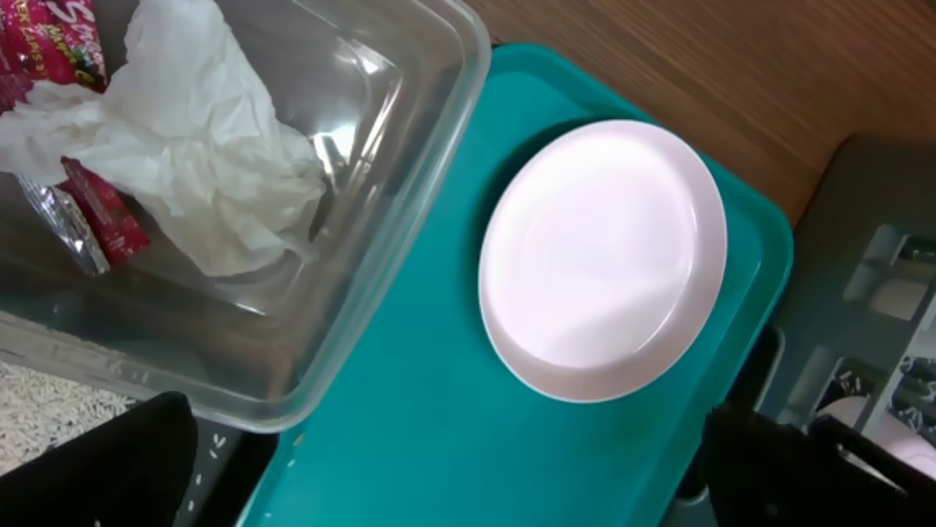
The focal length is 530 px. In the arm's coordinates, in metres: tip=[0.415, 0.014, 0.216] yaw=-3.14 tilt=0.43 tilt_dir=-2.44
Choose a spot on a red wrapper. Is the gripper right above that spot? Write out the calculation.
Red wrapper: pixel (25, 36)
Where the gripper would land: (320, 225)
Error right in the picture ≈ -0.123 m
Error up in the picture ≈ 0.091 m
Picture right, in the arm's axes = (cos(yaw), sin(yaw)) = (cos(-3.14), sin(-3.14)) = (-1.000, -0.002)
Picture up, in the arm's axes = (-sin(yaw), cos(yaw)) = (0.002, -1.000)
Move = error right × picture right + error up × picture up = -0.123 × (-1.000, -0.002) + 0.091 × (0.002, -1.000) = (0.123, -0.091) m
Goal = tip + move = (0.415, 0.014) + (0.123, -0.091) = (0.538, -0.077) m
Length of the move = √(0.123² + (-0.091)²) = 0.153 m
Lined up (within 0.02 m)? 0.153 ≥ 0.02, so no
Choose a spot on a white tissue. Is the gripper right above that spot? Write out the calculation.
White tissue: pixel (189, 151)
Where the gripper would land: (320, 225)
Error right in the picture ≈ -0.061 m
Error up in the picture ≈ 0.043 m
Picture right, in the arm's axes = (cos(yaw), sin(yaw)) = (cos(-3.14), sin(-3.14)) = (-1.000, -0.002)
Picture up, in the arm's axes = (-sin(yaw), cos(yaw)) = (0.002, -1.000)
Move = error right × picture right + error up × picture up = -0.061 × (-1.000, -0.002) + 0.043 × (0.002, -1.000) = (0.061, -0.043) m
Goal = tip + move = (0.415, 0.014) + (0.061, -0.043) = (0.476, -0.029) m
Length of the move = √(0.061² + (-0.043)²) = 0.075 m
Lined up (within 0.02 m)? 0.075 ≥ 0.02, so no
